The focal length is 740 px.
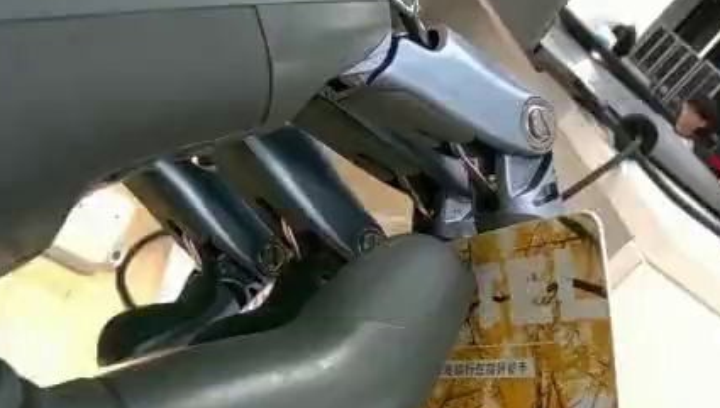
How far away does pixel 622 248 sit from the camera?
308 millimetres

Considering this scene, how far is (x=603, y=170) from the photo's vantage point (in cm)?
34.8

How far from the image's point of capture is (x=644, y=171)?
34.3 centimetres

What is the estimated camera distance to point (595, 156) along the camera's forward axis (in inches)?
14.29

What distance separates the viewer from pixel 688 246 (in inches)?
11.70
